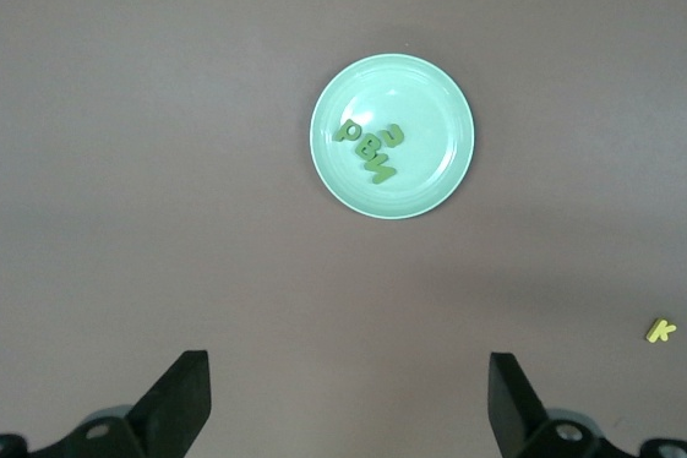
<question>The green plate near (392, 134): how wide, in cm? Return JSON.</question>
<answer>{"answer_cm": 20.0}</answer>
<question>what depth is the green plate near (392, 134) at
Use cm. Return JSON.</question>
<answer>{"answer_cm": 59.4}</answer>
